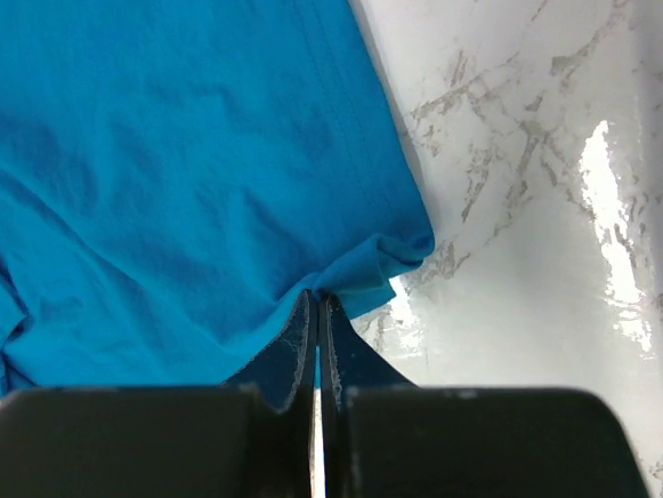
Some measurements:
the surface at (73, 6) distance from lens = 189 mm
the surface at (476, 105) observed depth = 140 mm
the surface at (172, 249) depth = 210 mm
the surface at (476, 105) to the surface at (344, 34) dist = 50 mm
